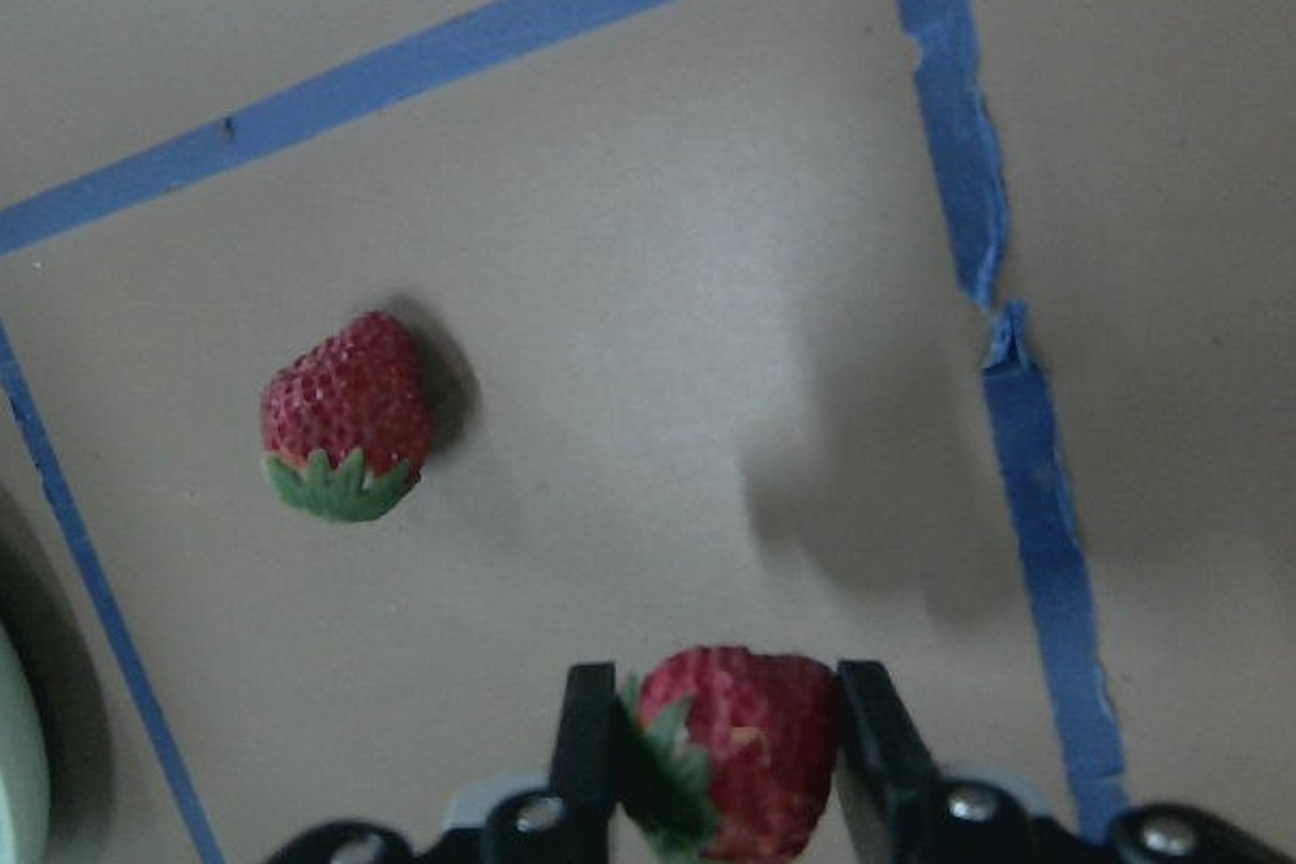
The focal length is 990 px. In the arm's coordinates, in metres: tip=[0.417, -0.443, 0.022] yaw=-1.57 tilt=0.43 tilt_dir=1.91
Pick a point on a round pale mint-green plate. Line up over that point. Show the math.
Round pale mint-green plate: at (3, 743)
Where the gripper would land: (726, 724)
Gap right in the picture ≈ -0.203 m
Gap up in the picture ≈ -0.060 m
Picture right, in the arm's axes = (cos(yaw), sin(yaw)) = (cos(-1.57), sin(-1.57)) = (0.001, -1.000)
Picture up, in the arm's axes = (-sin(yaw), cos(yaw)) = (1.000, 0.001)
Move = gap right · picture right + gap up · picture up = -0.203 · (0.001, -1.000) + (-0.060) · (1.000, 0.001) = (-0.060, 0.203) m
Target = tip + move = (0.417, -0.443) + (-0.060, 0.203) = (0.357, -0.240) m
Distance to move = √((-0.060)² + 0.203²) = 0.212 m
Lined up before moving (within 0.02 m)? 0.212 ≥ 0.02, so no
